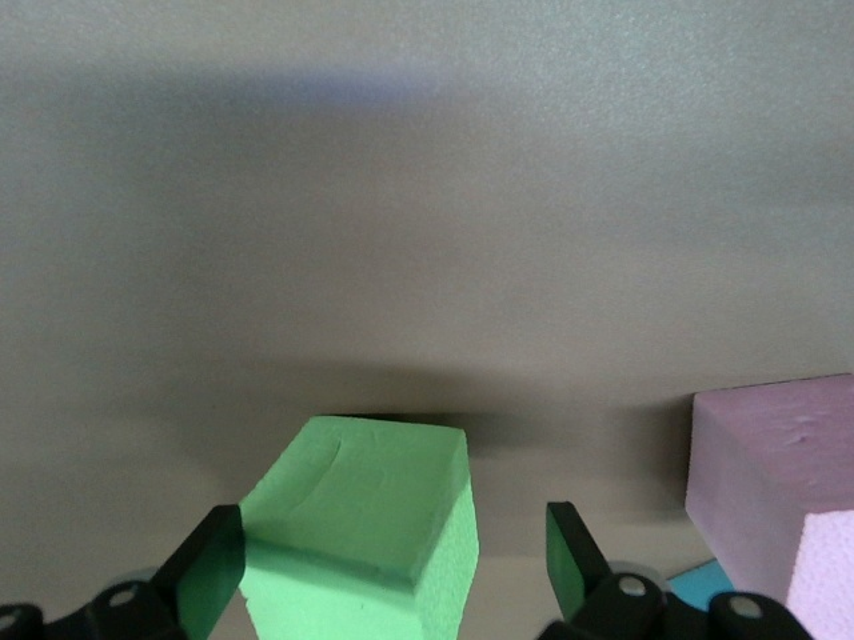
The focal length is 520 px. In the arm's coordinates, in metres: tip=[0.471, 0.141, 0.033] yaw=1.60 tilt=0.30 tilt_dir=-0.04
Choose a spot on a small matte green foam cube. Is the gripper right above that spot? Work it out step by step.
Small matte green foam cube: at (360, 527)
Going straight down, the gripper lands at: (396, 509)
Offset right in the image ≈ -0.008 m
Offset up in the image ≈ 0.012 m, ignoring height (the point only appears below the landing spot because of the viewpoint)
Image right, in the arm's axes = (cos(yaw), sin(yaw)) = (cos(1.60), sin(1.60)) = (-0.029, 1.000)
Image up, in the arm's axes = (-sin(yaw), cos(yaw)) = (-1.000, -0.029)
Move = offset right · image right + offset up · image up = -0.008 · (-0.029, 1.000) + 0.012 · (-1.000, -0.029) = (-0.012, -0.008) m
Target = tip + move = (0.471, 0.141) + (-0.012, -0.008) = (0.459, 0.133) m
Length of the move = √((-0.012)² + (-0.008)²) = 0.014 m
Lined up (within 0.02 m)? 0.014 < 0.02, so yes
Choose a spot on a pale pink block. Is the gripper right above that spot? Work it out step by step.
Pale pink block: at (769, 503)
Going straight down, the gripper lands at: (396, 509)
Offset right in the image ≈ 0.110 m
Offset up in the image ≈ 0.011 m
Image right, in the arm's axes = (cos(yaw), sin(yaw)) = (cos(1.60), sin(1.60)) = (-0.029, 1.000)
Image up, in the arm's axes = (-sin(yaw), cos(yaw)) = (-1.000, -0.029)
Move = offset right · image right + offset up · image up = 0.110 · (-0.029, 1.000) + 0.011 · (-1.000, -0.029) = (-0.014, 0.110) m
Target = tip + move = (0.471, 0.141) + (-0.014, 0.110) = (0.457, 0.251) m
Length of the move = √((-0.014)² + 0.110²) = 0.111 m
Lined up (within 0.02 m)? 0.111 ≥ 0.02, so no
